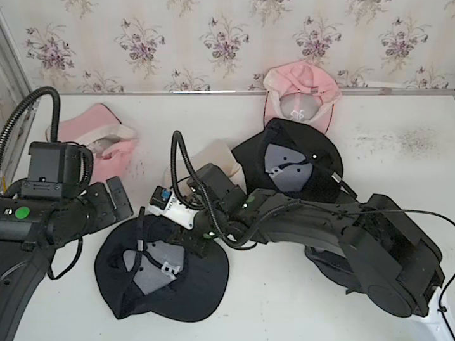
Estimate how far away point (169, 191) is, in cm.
82.5
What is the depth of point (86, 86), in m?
1.258
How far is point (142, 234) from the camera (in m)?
0.890
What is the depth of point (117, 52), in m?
1.179
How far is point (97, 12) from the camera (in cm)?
110.0
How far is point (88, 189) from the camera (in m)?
0.688
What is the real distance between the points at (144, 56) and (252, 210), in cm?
63.4
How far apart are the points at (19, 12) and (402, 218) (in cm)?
95.9
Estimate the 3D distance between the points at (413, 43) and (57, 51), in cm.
90.8
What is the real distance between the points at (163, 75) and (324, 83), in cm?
42.8
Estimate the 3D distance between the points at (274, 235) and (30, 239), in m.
0.340
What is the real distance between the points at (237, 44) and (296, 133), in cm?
30.2
